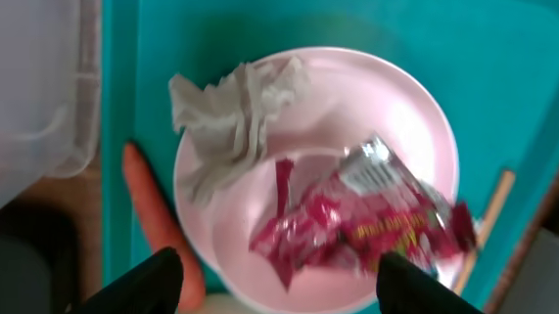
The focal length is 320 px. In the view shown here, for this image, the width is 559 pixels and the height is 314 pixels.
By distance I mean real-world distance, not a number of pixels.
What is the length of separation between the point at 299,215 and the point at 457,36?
0.490 feet

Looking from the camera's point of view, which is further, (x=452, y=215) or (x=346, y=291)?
(x=346, y=291)

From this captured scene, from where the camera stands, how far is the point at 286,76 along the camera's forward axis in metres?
0.17

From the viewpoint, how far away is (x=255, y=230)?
0.23m

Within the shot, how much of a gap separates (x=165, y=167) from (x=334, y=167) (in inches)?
4.71

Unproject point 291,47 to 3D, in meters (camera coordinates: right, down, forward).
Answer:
(0.007, -0.068, 0.197)

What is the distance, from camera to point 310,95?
7.62 inches

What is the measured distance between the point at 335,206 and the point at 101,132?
156 mm

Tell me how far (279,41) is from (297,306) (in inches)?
6.98

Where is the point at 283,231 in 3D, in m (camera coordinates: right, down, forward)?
(0.003, 0.049, 0.211)

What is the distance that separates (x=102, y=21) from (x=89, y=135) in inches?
2.96

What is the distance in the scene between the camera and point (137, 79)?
204 millimetres

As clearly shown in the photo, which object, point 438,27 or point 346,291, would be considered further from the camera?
point 346,291

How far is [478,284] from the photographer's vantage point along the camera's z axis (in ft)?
0.85

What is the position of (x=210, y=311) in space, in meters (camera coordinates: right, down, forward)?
(-0.051, 0.115, 0.238)

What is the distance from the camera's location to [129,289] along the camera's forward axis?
6.7 centimetres

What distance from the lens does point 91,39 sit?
19.1 cm

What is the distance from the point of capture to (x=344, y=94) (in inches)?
7.54

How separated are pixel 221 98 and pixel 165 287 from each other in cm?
9.5

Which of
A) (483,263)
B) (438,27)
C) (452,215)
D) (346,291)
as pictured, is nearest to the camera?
(452,215)

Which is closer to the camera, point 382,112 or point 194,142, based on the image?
point 194,142

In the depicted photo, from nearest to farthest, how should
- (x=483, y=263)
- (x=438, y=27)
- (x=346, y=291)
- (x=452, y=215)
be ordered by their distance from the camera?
(x=452, y=215) < (x=438, y=27) < (x=346, y=291) < (x=483, y=263)

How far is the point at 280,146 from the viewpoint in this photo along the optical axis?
0.21 meters
